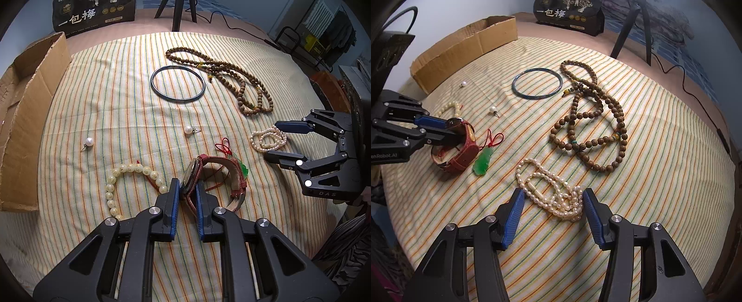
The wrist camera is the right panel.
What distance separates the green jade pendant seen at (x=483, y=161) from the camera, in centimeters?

13.0 cm or so.

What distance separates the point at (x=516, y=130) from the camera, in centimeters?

14.5 cm or so.

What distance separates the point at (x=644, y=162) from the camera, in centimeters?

13.0 cm or so.

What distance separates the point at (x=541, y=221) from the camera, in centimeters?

11.0 cm or so.

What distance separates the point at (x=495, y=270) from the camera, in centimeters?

4.2 cm or so.

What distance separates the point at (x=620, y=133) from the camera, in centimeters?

13.8 cm or so.

